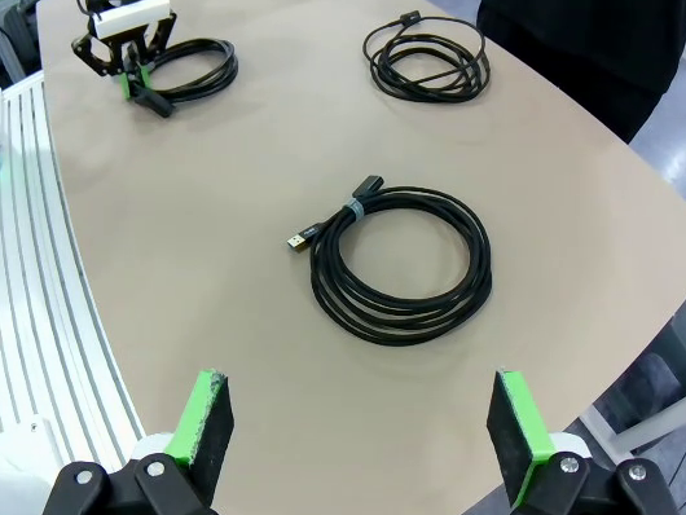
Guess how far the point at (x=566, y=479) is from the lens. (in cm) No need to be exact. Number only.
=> 8
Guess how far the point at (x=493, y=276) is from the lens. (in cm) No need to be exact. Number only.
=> 39
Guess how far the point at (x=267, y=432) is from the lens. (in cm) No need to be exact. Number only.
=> 32
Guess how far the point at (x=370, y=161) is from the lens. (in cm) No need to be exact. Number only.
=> 47
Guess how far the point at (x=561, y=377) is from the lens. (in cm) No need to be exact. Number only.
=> 34
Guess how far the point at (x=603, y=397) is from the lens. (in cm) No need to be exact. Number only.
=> 113
